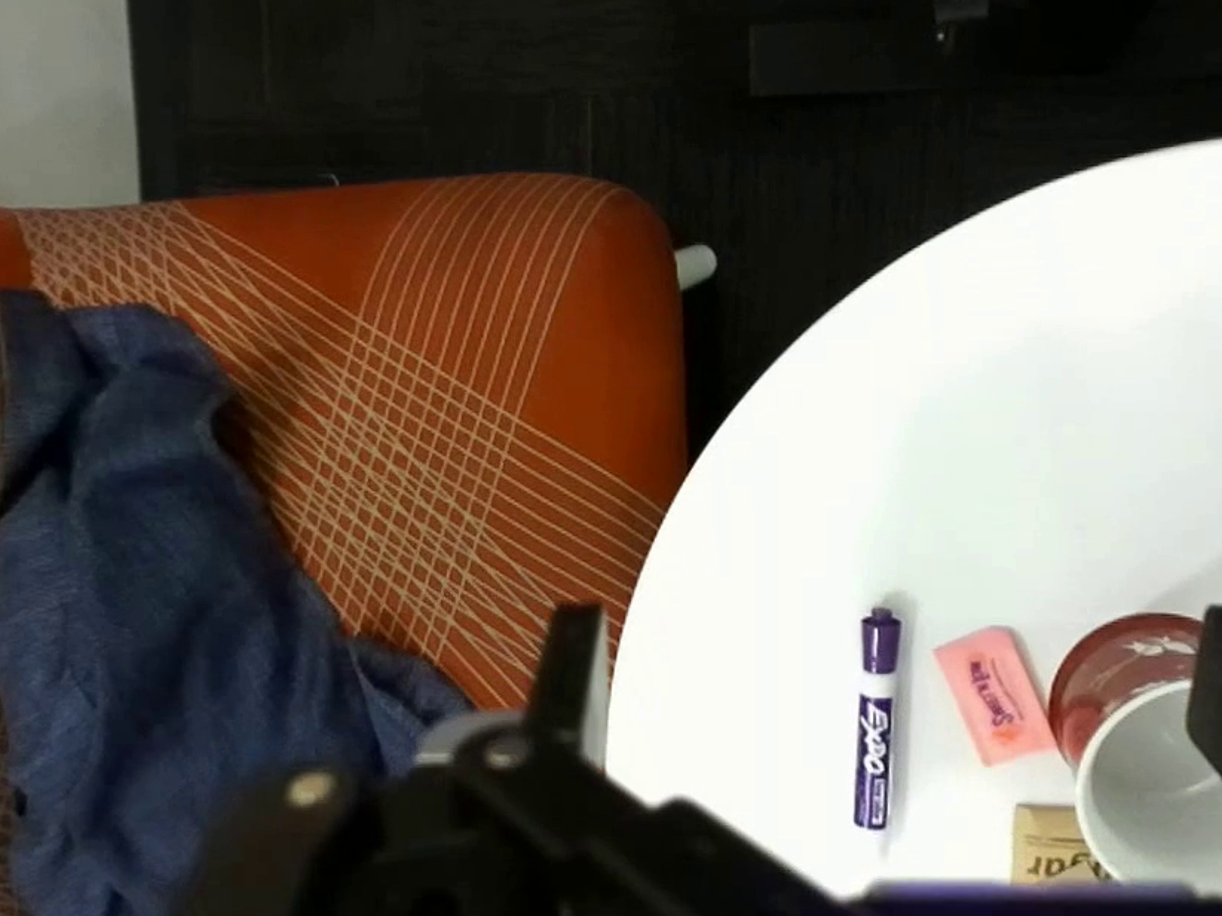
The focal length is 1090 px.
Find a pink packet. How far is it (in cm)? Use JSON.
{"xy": [992, 695], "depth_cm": 50.1}
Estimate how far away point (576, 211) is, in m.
0.80
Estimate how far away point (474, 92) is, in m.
1.21
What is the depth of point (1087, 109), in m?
1.09
